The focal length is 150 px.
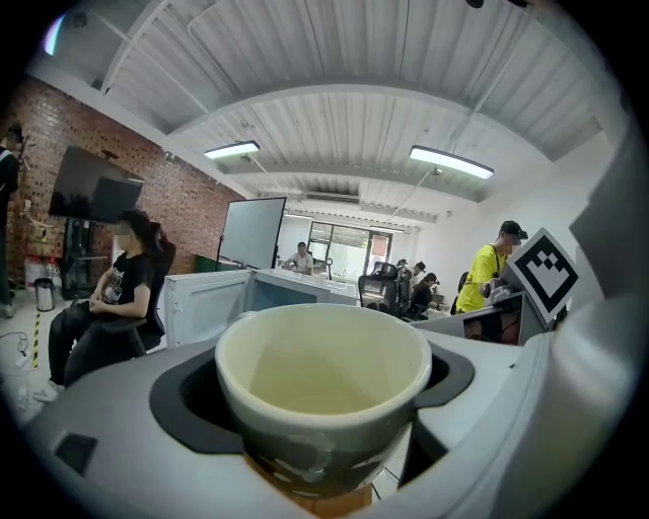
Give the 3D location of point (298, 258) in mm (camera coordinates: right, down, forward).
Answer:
(-567, 11, 3492)

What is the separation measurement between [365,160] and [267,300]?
2.796 m

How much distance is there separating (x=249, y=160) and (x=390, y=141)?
7.521 ft

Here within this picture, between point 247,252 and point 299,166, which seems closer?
point 247,252

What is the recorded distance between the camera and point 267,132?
1976 mm

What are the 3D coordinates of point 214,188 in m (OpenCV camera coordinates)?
(-2.510, -1.633, 2.921)

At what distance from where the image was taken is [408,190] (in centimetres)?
300.6

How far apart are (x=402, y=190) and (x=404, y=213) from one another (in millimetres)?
1268

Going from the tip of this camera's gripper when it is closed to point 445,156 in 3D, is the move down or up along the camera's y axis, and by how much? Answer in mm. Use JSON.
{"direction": "up", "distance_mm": 1235}

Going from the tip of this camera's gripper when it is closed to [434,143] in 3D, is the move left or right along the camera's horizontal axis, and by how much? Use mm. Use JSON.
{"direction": "right", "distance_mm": 1543}

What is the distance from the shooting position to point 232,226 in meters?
2.000

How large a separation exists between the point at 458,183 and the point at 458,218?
3.648ft

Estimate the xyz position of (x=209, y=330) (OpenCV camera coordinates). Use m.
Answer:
(-0.353, 0.225, 0.385)

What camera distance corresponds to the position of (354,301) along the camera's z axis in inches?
19.25

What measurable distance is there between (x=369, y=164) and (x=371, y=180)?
30.8cm

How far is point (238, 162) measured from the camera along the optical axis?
2.909 metres

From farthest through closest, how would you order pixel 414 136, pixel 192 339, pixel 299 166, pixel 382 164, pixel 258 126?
pixel 299 166
pixel 382 164
pixel 258 126
pixel 414 136
pixel 192 339

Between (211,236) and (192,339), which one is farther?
(211,236)

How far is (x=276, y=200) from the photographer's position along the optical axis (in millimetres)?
1710

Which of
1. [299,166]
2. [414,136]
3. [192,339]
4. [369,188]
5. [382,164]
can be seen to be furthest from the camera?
[369,188]

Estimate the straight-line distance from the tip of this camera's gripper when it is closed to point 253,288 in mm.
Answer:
592

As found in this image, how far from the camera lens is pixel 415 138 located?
160.0 cm

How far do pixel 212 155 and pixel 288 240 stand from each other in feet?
11.763

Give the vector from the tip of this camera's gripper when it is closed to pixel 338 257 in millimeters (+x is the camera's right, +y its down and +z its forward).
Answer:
(473, -72, 4802)

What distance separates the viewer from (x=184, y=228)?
2394 mm

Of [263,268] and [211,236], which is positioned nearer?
[263,268]

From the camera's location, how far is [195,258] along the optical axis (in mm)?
2723
